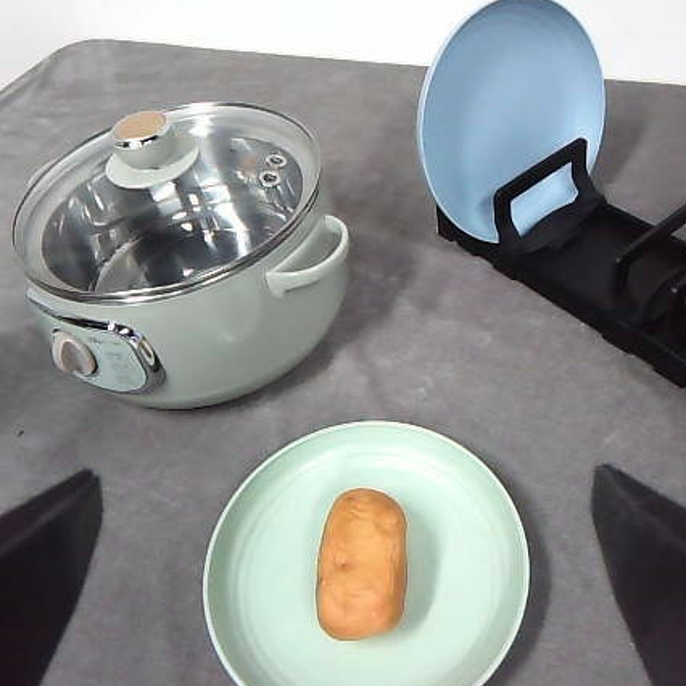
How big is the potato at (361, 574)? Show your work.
Physical span ≈ 8.7 cm
Opposite edges: (358, 639), (366, 488)
Apparent span = √((366 − 358)² + (639 − 488)²) = 151 px
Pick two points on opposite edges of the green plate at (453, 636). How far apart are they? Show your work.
Physical span ≈ 20.0 cm
Opposite edges: (205, 563), (528, 563)
Apparent span = 528 − 205 = 323 px
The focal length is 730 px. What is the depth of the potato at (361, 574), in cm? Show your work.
Distance from the camera = focal length × physical span ÷ apparent span = 730 × 8.7 ÷ 151 = 42.1 cm
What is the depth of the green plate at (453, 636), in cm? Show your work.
Distance from the camera = focal length × physical span ÷ apparent span = 730 × 20.0 ÷ 323 = 45.2 cm
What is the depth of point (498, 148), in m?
0.638
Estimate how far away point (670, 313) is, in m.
0.550
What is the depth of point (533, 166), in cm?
61.4
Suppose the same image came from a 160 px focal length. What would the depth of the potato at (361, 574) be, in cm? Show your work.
Distance from the camera = focal length × physical span ÷ apparent span = 160 × 8.7 ÷ 151 = 9.2 cm
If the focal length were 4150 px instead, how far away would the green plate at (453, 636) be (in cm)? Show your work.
Distance from the camera = focal length × physical span ÷ apparent span = 4150 × 20.0 ÷ 323 = 257.0 cm
